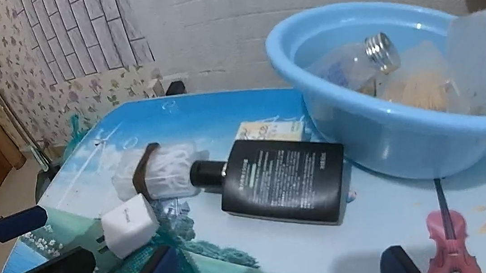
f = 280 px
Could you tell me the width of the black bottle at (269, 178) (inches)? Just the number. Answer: 2
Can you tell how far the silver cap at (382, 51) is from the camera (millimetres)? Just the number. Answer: 175
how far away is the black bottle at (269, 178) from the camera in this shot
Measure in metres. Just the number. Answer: 0.20
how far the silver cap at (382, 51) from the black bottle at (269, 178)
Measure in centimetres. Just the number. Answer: 12
